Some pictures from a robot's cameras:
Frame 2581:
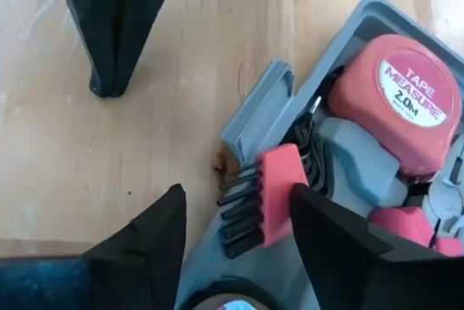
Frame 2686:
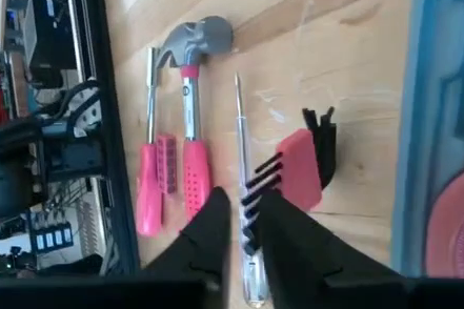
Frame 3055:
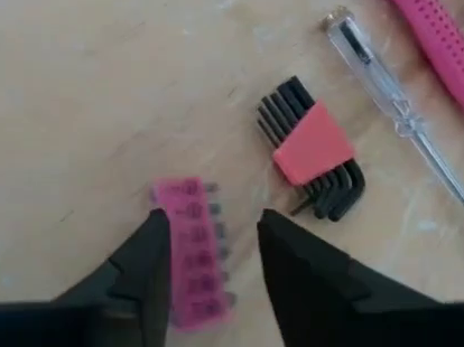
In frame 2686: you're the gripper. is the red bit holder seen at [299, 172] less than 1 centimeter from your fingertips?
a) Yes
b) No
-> b
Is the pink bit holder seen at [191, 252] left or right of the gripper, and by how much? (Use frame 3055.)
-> Left: 0.8 centimeters
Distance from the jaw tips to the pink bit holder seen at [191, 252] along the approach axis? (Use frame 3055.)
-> 0.6 centimeters
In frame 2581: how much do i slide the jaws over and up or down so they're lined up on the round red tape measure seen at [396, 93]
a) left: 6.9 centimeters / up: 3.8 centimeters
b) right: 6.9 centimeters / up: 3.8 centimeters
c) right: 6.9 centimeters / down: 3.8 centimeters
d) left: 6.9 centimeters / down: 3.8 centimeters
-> b
